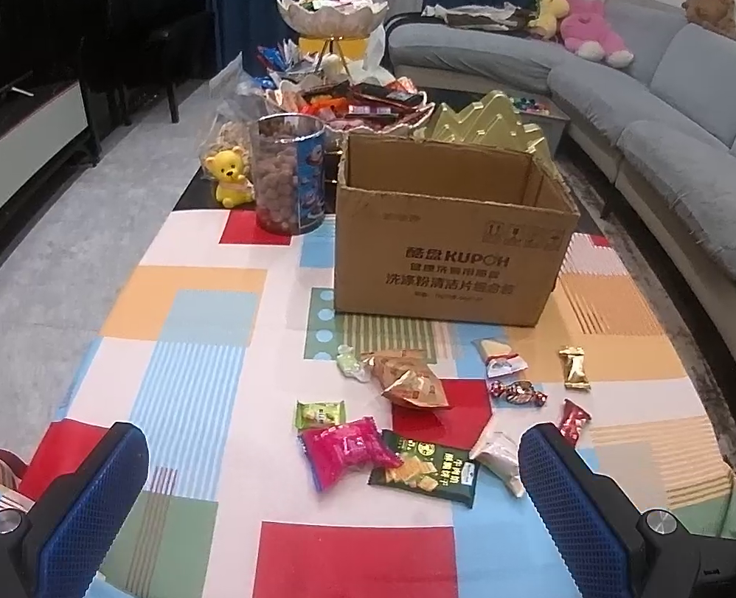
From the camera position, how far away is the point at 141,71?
175.6 centimetres

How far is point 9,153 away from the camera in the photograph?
3.411ft

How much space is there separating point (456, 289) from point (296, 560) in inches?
11.72

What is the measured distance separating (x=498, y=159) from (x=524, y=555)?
0.423 m

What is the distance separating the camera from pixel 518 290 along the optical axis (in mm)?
455

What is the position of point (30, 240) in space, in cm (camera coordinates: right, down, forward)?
(-113.3, -20.1, 121.4)

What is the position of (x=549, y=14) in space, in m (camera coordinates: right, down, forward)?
(1.092, -1.650, 2.122)

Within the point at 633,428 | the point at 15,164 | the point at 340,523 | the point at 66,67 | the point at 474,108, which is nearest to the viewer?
the point at 340,523

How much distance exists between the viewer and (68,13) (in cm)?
121.0

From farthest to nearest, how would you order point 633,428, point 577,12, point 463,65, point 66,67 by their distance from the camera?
1. point 577,12
2. point 463,65
3. point 66,67
4. point 633,428

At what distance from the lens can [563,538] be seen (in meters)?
0.084

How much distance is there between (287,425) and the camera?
386 millimetres

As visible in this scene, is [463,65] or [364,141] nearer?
[364,141]

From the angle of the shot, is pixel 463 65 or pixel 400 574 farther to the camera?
pixel 463 65

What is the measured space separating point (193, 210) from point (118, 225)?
2.832ft

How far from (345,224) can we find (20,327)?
104.9 cm

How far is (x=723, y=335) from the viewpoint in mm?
883

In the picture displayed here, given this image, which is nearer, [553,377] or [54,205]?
[553,377]

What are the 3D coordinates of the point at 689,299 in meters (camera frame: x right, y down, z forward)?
(1.027, 0.001, 1.182)

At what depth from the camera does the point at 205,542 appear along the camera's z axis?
0.296 meters

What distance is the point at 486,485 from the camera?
0.354 metres

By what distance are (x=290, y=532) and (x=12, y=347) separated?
3.348ft

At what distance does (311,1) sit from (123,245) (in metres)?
0.921
